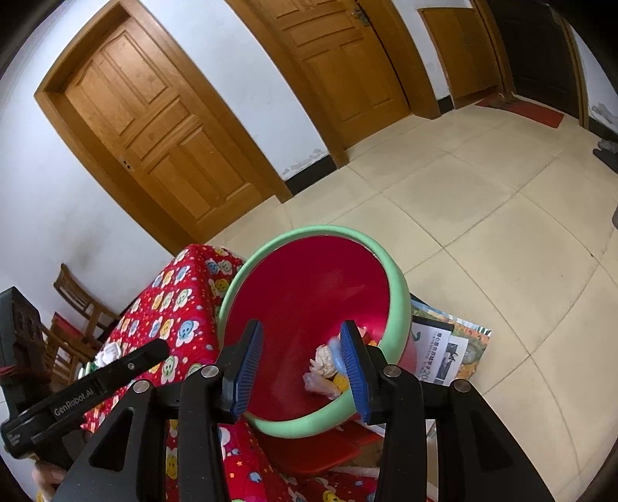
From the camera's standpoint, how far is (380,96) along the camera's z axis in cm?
141.8

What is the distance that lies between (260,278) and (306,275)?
67 millimetres

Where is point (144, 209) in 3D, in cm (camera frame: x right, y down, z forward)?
(-112.8, -38.8, 138.8)

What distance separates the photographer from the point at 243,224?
1.677 metres

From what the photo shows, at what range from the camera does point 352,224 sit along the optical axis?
110.3 centimetres

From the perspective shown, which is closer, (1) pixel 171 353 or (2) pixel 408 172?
(1) pixel 171 353

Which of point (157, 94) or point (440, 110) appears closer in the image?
point (157, 94)

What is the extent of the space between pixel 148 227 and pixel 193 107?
0.873 meters

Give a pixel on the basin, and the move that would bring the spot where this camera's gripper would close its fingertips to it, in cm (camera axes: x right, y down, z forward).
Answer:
(398,305), offset (7.4, -0.3, 5.0)

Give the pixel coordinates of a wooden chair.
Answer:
[73,297]

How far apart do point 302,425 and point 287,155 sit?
1.469m

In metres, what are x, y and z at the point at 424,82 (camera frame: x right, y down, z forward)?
(0.860, -1.304, 1.171)

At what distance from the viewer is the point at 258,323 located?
0.114m

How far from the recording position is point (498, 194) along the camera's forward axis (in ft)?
2.432

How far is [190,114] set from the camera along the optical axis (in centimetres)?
120.4

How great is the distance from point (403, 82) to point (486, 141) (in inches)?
32.94

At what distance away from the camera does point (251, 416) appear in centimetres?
18.3

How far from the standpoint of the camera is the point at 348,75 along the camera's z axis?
4.183 ft

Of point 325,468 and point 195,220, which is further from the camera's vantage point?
point 195,220
